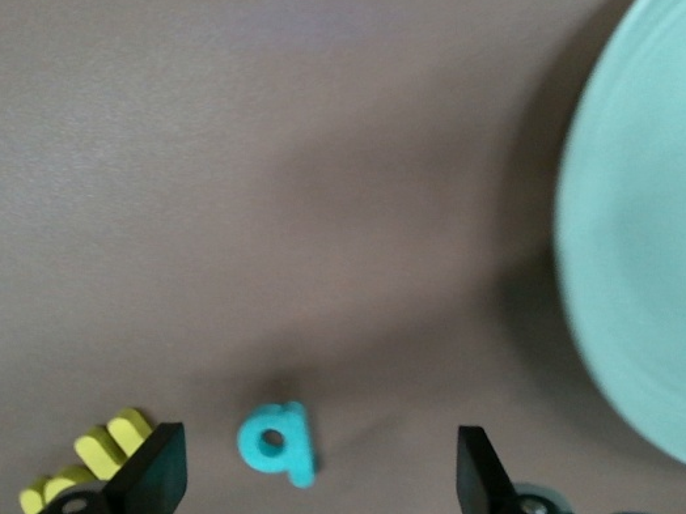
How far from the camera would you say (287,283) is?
177 millimetres

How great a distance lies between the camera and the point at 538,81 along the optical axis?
0.529 ft

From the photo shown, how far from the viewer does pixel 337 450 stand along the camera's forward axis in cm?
19.2

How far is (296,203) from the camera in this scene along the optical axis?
17.1 cm

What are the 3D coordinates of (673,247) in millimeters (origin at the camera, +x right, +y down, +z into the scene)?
(115, -3, 171)

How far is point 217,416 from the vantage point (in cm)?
18.9

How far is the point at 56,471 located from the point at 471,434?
157 mm

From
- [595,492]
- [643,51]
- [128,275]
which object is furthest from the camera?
[595,492]

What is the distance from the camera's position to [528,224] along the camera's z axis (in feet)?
0.564

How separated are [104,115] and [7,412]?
0.115 meters

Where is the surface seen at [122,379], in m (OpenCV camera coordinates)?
(-0.080, 0.045, 0.185)

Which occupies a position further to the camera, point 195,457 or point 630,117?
point 195,457

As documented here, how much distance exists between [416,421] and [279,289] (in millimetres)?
72

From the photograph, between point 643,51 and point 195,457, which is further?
point 195,457

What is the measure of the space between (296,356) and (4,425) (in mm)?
111

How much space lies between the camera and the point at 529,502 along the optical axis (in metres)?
0.106

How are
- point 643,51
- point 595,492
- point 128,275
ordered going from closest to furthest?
point 643,51 < point 128,275 < point 595,492

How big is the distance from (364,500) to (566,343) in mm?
98

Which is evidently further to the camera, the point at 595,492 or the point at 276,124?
the point at 595,492

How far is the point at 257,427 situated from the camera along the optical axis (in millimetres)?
182

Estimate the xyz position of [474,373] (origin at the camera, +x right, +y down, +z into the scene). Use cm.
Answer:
(4.8, 4.3, 18.5)

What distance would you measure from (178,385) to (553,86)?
165 millimetres

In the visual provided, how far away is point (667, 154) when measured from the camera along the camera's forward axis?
16.4 centimetres
